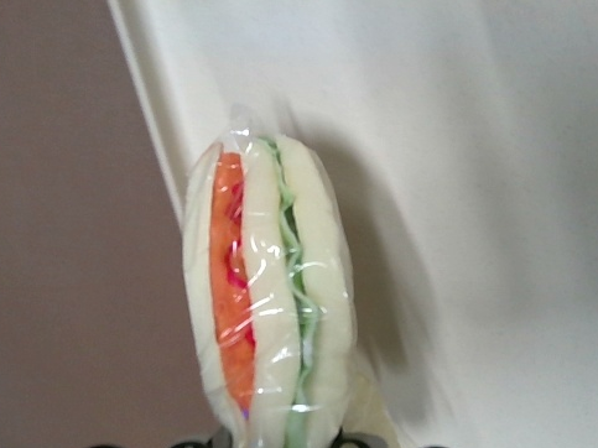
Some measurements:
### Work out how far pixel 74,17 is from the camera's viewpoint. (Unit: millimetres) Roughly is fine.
214

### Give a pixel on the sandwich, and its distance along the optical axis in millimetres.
268,321, 125 mm

